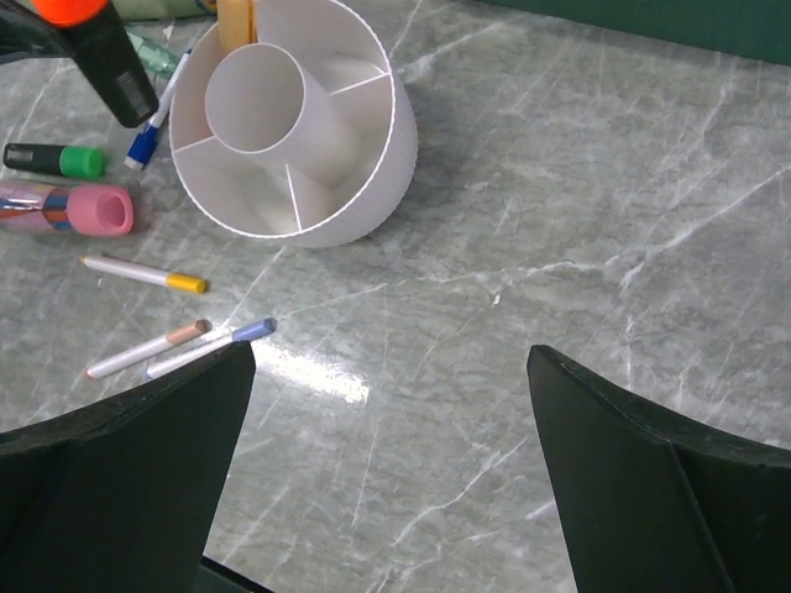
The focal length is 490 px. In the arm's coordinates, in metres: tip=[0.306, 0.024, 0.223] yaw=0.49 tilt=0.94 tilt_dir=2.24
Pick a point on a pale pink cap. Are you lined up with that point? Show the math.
Pale pink cap: pixel (100, 210)
Going straight down, the gripper lands at: (470, 330)
Offset right in the picture ≈ -0.291 m
Offset up in the picture ≈ 0.095 m
Picture right, in the arm's axes = (cos(yaw), sin(yaw)) = (cos(0.49), sin(0.49)) = (0.882, 0.471)
Picture up, in the arm's axes = (-sin(yaw), cos(yaw)) = (-0.471, 0.882)
Move = offset right × picture right + offset up × picture up = -0.291 × (0.882, 0.471) + 0.095 × (-0.471, 0.882) = (-0.301, -0.053) m
New position = tip + move = (0.306, 0.024) + (-0.301, -0.053) = (0.005, -0.029) m
Length of the move = √((-0.301)² + (-0.053)²) = 0.306 m
Lined up (within 0.02 m)? 0.306 ≥ 0.02, so no
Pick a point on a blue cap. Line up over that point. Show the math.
Blue cap: pixel (262, 328)
Going straight down, the gripper lands at: (470, 330)
Offset right in the picture ≈ -0.163 m
Offset up in the picture ≈ 0.001 m
Picture right, in the arm's axes = (cos(yaw), sin(yaw)) = (cos(0.49), sin(0.49)) = (0.882, 0.471)
Picture up, in the arm's axes = (-sin(yaw), cos(yaw)) = (-0.471, 0.882)
Move = offset right × picture right + offset up × picture up = -0.163 × (0.882, 0.471) + 0.001 × (-0.471, 0.882) = (-0.144, -0.076) m
New position = tip + move = (0.306, 0.024) + (-0.144, -0.076) = (0.162, -0.052) m
Length of the move = √((-0.144)² + (-0.076)²) = 0.163 m
Lined up to begin with (within 0.02 m)? 0.163 ≥ 0.02, so no
